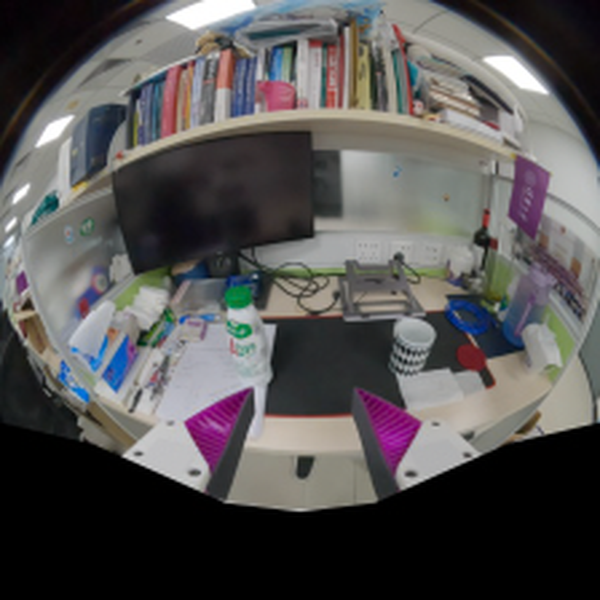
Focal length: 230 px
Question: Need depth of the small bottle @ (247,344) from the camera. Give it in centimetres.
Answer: Maybe 35.7 cm.

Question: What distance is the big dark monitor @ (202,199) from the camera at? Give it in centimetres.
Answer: I'd estimate 53.4 cm.

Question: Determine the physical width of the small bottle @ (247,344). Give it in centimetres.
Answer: Probably around 5.1 cm.

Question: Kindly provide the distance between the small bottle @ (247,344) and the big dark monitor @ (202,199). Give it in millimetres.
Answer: That's roughly 413 mm.

